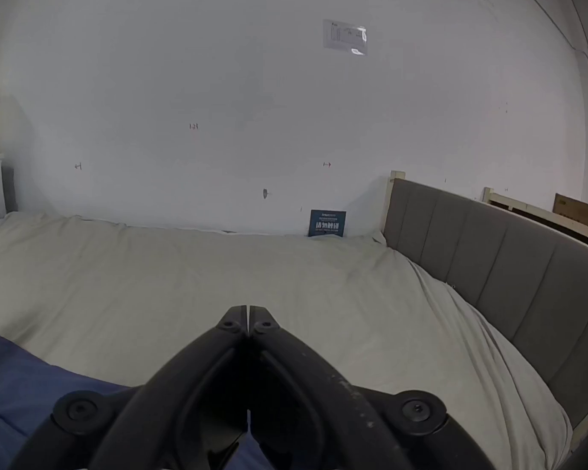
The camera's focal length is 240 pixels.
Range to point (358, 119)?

Roughly 1.020 meters

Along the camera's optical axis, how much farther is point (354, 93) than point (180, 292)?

Roughly 0.412 meters

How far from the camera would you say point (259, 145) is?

Roughly 0.987 meters

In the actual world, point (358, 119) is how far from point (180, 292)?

Roughly 1.012 meters

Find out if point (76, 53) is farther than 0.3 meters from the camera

Yes

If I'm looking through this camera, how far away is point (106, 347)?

Roughly 0.337 meters

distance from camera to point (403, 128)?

Roughly 1.071 meters

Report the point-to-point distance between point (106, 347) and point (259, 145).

Roughly 0.919 meters

